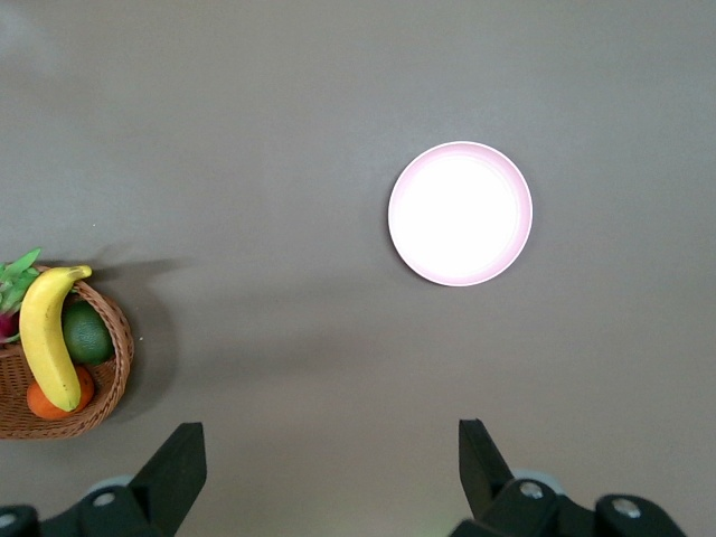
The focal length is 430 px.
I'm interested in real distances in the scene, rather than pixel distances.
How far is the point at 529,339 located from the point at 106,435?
661mm

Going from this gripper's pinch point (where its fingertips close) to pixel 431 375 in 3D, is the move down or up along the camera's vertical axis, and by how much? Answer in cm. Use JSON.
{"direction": "down", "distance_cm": 9.6}

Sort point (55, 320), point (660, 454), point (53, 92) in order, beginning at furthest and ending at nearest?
point (660, 454) → point (53, 92) → point (55, 320)

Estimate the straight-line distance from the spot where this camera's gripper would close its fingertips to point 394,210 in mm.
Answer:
457

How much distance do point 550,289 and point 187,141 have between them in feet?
1.829

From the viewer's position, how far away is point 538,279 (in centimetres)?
61.9

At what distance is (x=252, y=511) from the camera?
2.227ft

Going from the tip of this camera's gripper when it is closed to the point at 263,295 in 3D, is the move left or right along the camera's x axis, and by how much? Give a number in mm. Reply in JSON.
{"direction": "left", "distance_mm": 131}

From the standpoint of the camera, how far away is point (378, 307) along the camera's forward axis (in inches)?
24.82

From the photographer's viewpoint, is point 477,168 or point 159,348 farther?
point 159,348

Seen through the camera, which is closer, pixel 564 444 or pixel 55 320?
pixel 55 320

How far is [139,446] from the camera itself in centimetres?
66.8

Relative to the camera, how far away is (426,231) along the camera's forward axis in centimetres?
60.3

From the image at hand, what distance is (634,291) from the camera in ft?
2.027

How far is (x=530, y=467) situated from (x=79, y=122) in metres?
0.833

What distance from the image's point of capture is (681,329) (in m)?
0.624

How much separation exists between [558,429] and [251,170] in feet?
1.944

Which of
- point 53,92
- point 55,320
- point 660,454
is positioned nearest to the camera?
point 55,320

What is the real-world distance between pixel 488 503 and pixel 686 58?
0.703m

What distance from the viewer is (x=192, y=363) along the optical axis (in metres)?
0.648

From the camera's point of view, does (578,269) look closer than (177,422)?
Yes

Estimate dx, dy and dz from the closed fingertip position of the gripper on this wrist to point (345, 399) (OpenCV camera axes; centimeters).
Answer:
(-1.3, 13.5, 48.6)

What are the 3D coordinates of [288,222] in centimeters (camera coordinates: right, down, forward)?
(-10.4, -6.9, 61.7)

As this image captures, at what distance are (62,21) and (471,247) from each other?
2.109 ft

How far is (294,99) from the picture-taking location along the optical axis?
1.951 ft

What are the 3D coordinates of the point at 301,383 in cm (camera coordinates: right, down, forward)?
(-8.9, 16.9, 64.8)

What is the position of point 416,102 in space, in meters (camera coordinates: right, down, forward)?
(0.077, -0.230, 0.591)
